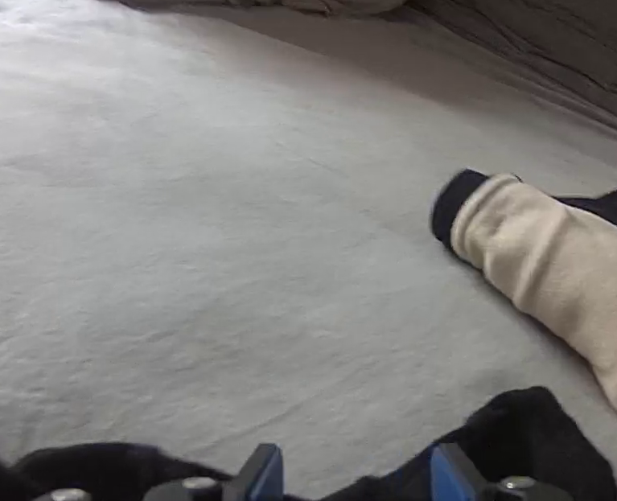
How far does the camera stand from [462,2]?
0.856 meters

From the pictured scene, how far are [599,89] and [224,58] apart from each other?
0.477 m

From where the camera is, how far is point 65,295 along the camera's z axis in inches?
9.45

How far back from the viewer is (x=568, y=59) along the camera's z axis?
0.738m

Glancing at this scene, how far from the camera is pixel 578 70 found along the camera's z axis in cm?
72.7

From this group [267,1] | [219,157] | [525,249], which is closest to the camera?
[525,249]

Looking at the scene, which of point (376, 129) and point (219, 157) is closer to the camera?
point (219, 157)

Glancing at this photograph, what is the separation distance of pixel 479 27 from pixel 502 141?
39.9 centimetres

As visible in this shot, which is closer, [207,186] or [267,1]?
[207,186]

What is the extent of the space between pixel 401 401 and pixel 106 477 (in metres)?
0.121

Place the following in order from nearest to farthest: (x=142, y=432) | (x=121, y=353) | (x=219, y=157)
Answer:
(x=142, y=432) < (x=121, y=353) < (x=219, y=157)

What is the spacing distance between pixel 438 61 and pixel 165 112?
39.7cm

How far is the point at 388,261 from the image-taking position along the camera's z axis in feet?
1.026

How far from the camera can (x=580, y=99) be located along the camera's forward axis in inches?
27.06

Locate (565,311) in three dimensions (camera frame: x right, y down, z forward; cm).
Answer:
(12.2, 2.8, 26.7)

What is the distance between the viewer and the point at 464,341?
0.894 feet

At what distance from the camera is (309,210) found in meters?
0.339

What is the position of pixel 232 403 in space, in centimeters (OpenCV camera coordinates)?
(-2.8, 5.5, 21.4)

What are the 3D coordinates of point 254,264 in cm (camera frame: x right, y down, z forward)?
(-2.6, 0.6, 28.7)

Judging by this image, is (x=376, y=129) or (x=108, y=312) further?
(x=376, y=129)

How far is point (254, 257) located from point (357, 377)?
84mm

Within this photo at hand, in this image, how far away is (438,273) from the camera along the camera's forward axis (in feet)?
1.034

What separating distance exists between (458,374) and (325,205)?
0.445ft
